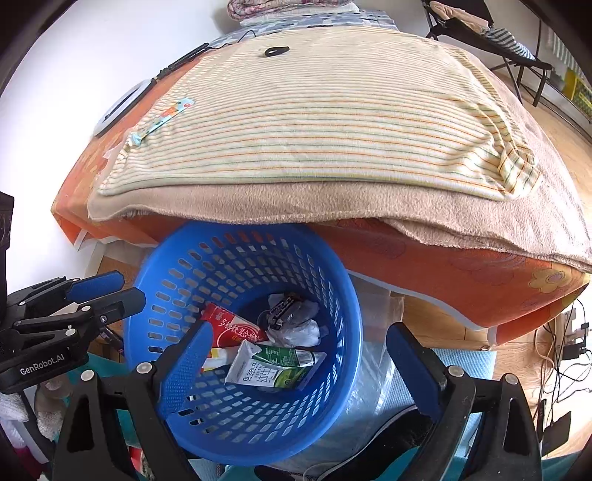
Q1. In this image, is point (443, 338) over 10 cm away from the camera?
A1. yes

Q2. Let me check the distance from point (171, 177) to point (273, 422). No need to be exact.
A2. The straight-line distance between point (171, 177) and point (273, 422) is 27 cm.

Q3. How far back from the lens is point (267, 126)? No need to be exact.
A3. The camera sees point (267, 126) at a depth of 18 cm.

Q4. Find out if point (104, 260) is farther than 100 cm from the camera
A4. no

Q5. how far is point (366, 356) from point (106, 245) in real life
No need to be exact.
A5. As the crow flies, point (106, 245) to point (366, 356) is 93 cm.

Q6. which one closer to camera, point (273, 422) or point (171, 177)?
A6. Between point (273, 422) and point (171, 177), the one that comes first in depth is point (171, 177).

Q7. What depth would a depth sensor at the camera report for point (106, 245)? No need to be exact.
A7. Point (106, 245) has a depth from the camera of 65 cm.

Q8. How far away does point (366, 356) sit from the point where this was shot? No need to be exact.
A8. The z-distance from the camera to point (366, 356) is 36 cm.

